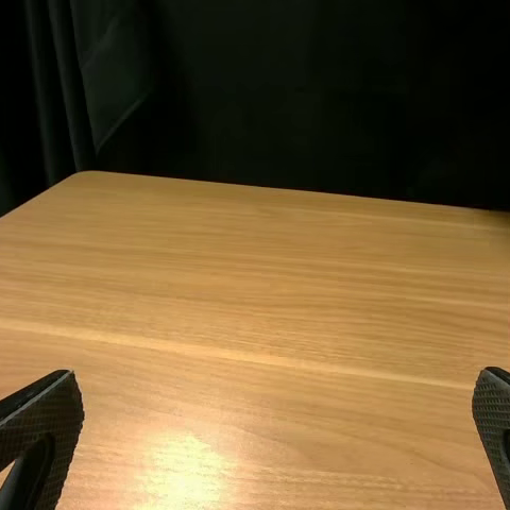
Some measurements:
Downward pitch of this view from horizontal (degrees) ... 31 deg
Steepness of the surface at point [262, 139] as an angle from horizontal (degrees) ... 89 deg
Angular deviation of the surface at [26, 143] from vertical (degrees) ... 4 deg
